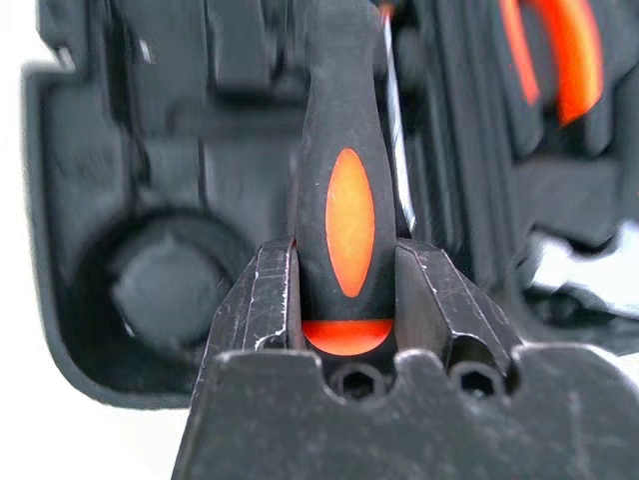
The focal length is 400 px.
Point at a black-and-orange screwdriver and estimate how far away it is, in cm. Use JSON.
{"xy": [344, 224], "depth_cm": 8.8}
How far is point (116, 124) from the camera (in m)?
0.123
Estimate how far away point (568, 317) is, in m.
0.149
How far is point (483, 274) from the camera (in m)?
0.134
